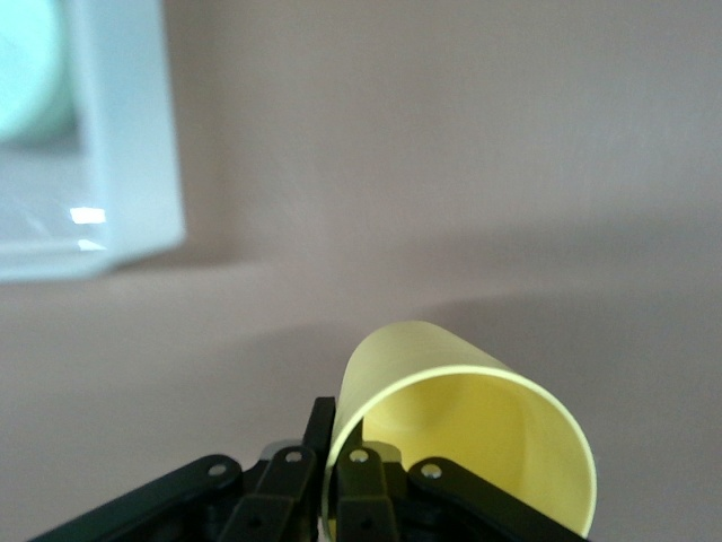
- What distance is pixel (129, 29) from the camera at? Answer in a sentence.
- Pixel (129, 29) appears at a camera distance of 261 millimetres.
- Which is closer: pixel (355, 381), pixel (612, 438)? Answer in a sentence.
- Between pixel (612, 438) and pixel (355, 381), the nearer to the camera turns out to be pixel (355, 381).
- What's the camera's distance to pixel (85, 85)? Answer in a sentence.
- Relative to the camera, pixel (85, 85) sits at a depth of 265 millimetres.
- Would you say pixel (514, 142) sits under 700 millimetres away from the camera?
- yes
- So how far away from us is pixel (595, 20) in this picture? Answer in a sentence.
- Seen from the camera, pixel (595, 20) lies at a depth of 260 millimetres.
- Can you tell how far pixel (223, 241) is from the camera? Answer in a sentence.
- The range from the camera to pixel (223, 241) is 275 millimetres.
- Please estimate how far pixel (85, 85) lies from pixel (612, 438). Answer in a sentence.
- As the crow flies, pixel (85, 85) to pixel (612, 438) is 405 millimetres.
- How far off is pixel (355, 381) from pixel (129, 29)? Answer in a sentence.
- Between pixel (129, 29) and pixel (355, 381), the distance is 254 millimetres.
